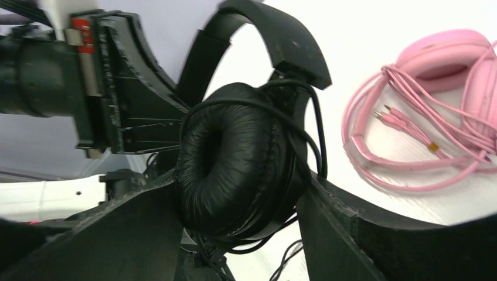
Would a person facing the camera see the pink headphones at pixel (448, 62) to the right of the black headphones at pixel (244, 172)?
=> no
In a photo editor, should I drag the black headphones at pixel (244, 172) right or left to bring it horizontally closer to the pink headphones at pixel (448, 62)?
=> right
